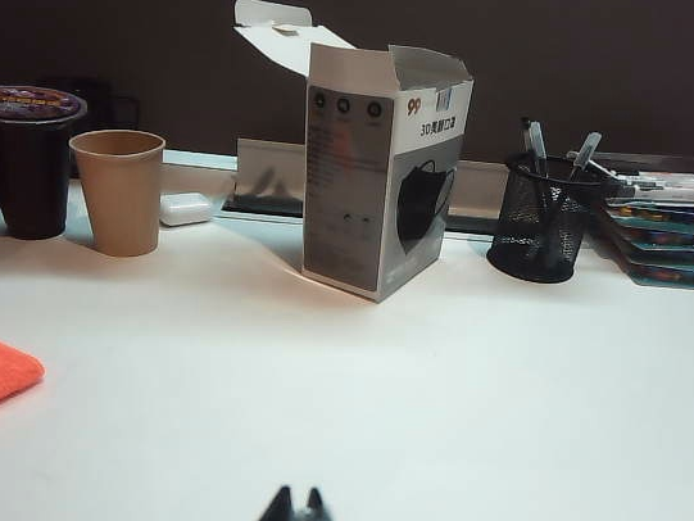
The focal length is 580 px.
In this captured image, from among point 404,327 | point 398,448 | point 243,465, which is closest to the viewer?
point 243,465

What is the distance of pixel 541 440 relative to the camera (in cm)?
34.7

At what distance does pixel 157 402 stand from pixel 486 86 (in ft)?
1.690

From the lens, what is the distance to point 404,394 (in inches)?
14.75

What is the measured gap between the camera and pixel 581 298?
1.710 feet

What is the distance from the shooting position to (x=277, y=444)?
0.325m

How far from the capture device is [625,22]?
0.643m

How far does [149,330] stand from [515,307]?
11.63 inches

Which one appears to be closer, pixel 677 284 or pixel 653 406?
pixel 653 406

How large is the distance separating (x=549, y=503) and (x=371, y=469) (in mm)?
95

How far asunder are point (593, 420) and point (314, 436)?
0.589ft

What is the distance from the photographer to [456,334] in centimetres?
44.8

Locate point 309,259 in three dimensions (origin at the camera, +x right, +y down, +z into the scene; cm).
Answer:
(-3.2, -0.1, 50.4)

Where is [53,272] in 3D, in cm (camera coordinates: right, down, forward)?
(-23.8, 1.0, 47.9)

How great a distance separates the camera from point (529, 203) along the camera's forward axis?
529 millimetres

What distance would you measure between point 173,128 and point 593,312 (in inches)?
20.35

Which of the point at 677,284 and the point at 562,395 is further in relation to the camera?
the point at 677,284

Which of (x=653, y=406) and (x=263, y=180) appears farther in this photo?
(x=263, y=180)

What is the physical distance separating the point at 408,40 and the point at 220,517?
545 mm

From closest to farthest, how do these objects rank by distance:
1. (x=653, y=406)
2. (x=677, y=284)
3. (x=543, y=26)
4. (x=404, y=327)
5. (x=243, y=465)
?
1. (x=243, y=465)
2. (x=653, y=406)
3. (x=404, y=327)
4. (x=677, y=284)
5. (x=543, y=26)

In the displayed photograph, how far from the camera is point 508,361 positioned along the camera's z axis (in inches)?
16.57

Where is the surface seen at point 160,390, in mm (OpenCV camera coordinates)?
(-114, 80, 358)

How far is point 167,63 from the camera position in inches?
26.82
